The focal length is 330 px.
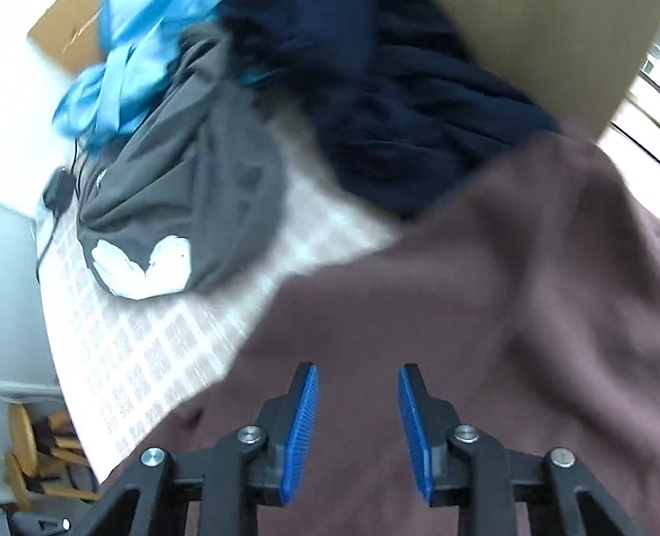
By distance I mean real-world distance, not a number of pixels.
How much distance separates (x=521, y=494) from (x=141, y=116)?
1.297 ft

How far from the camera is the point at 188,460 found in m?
0.07

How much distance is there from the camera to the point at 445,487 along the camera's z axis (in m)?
0.06

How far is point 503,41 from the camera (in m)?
0.18

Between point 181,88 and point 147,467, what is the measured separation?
27.7 centimetres

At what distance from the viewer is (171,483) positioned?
0.06 metres

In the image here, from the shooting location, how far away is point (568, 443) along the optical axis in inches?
4.92

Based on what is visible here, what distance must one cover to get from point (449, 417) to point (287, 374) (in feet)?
0.34

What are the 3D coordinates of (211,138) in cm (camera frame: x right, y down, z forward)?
(-9.5, -10.3, 23.7)

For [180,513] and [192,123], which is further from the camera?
[192,123]

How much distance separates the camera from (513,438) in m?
0.14

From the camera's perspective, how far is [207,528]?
0.149 feet

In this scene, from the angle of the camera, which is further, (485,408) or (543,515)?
(485,408)

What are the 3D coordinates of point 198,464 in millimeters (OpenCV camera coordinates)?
(-36, 50, 70)

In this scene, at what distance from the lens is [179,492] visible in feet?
0.21

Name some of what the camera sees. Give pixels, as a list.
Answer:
- brown sweater (542,304)

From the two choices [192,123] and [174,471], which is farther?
[192,123]
